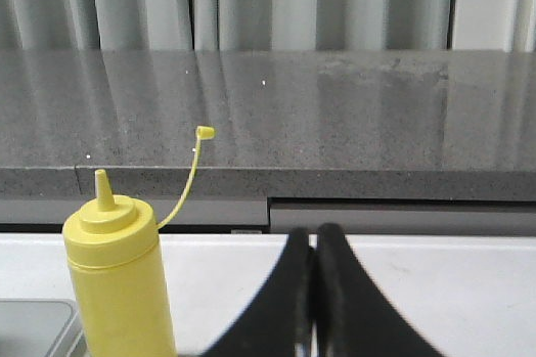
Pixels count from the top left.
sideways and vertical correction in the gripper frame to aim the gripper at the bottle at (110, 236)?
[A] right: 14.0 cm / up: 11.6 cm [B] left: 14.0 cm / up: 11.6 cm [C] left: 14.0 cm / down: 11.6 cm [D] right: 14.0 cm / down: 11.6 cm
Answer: [C]
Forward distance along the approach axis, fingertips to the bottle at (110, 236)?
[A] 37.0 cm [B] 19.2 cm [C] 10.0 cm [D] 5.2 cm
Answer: [B]
